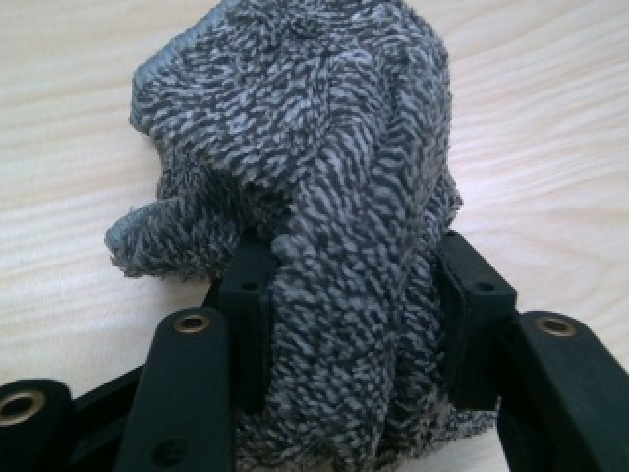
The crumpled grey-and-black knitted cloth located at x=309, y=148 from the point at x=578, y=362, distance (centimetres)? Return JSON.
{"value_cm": 5.5}
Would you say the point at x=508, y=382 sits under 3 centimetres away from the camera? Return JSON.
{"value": false}
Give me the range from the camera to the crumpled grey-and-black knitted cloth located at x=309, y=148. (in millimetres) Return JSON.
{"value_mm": 78}
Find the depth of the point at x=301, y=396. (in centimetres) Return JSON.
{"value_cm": 7.4}
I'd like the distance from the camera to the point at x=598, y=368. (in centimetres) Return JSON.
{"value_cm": 6.1}
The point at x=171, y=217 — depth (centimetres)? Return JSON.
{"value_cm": 9.8}
